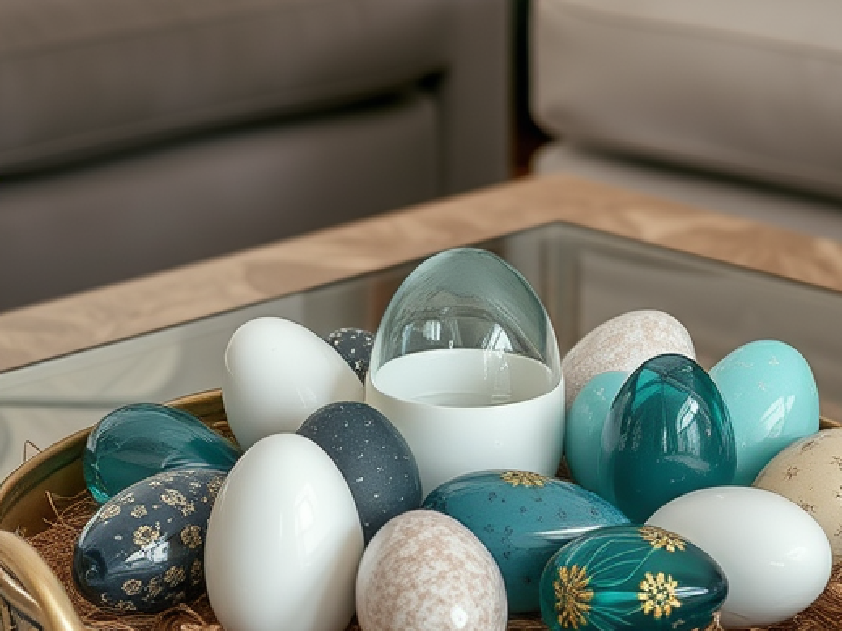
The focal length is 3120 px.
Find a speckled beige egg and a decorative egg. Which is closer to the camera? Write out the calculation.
Speckled beige egg: pixel (429, 599), depth ≈ 125.6 cm
Decorative egg: pixel (470, 368), depth ≈ 142.9 cm
Compare the depths: 125.6 < 142.9
Answer: speckled beige egg
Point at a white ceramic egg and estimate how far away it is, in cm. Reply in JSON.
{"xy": [284, 549], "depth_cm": 130.0}
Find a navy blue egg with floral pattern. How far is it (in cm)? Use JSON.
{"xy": [148, 544], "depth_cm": 134.1}
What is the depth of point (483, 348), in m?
1.429
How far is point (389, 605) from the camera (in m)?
1.262
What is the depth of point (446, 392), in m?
1.432
